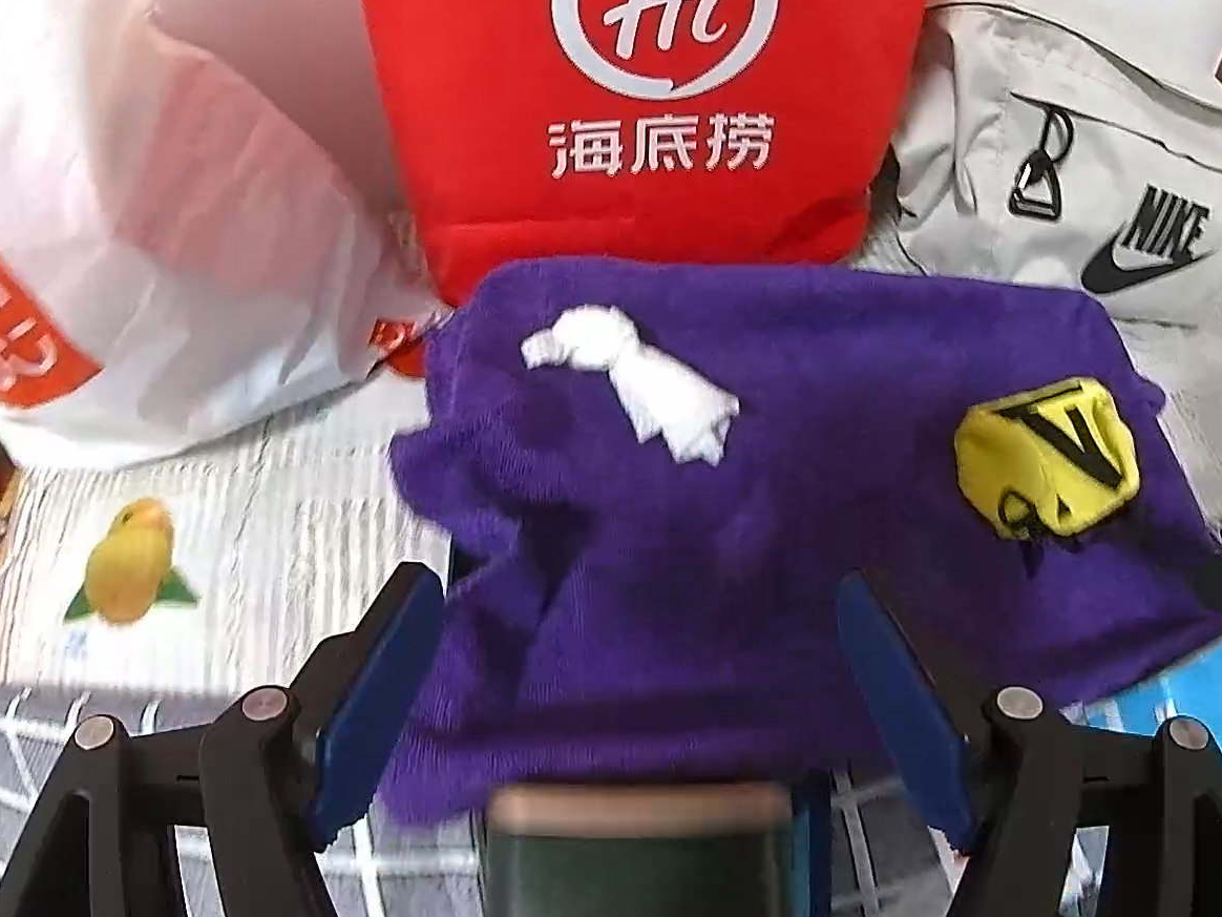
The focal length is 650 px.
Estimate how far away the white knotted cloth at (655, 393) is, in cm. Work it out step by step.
True span ≈ 8.7 cm
Edge pixels: (553, 324), (725, 440)
Span in pixels = √((725 − 553)² + (440 − 324)²) = 207 px
Depth = focal length × true span ÷ span in pixels = 650 × 8.7 ÷ 207 = 27.3 cm
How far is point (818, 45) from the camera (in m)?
0.226
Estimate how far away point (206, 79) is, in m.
0.168
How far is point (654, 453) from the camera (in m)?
0.253
